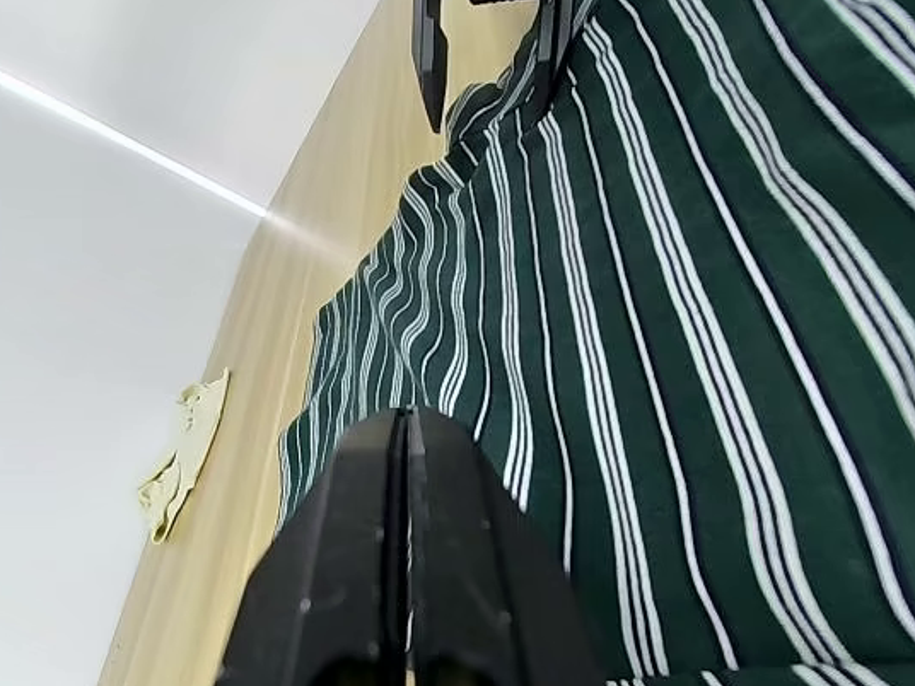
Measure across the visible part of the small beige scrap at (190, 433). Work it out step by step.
Actual size ≈ 20.3 cm
Edge pixels: (150, 524), (213, 382)
Apparent size = √((213 − 150)² + (524 − 382)²) = 155 px
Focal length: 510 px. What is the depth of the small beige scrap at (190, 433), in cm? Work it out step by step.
Distance from the camera = focal length × actual size / apparent size = 510 × 20.3 / 155 = 66.8 cm
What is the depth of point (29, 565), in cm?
61.5
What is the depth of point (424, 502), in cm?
6.7
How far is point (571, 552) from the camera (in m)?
0.17
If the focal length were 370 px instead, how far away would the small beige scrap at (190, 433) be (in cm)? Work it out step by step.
Distance from the camera = focal length × actual size / apparent size = 370 × 20.3 / 155 = 48.5 cm
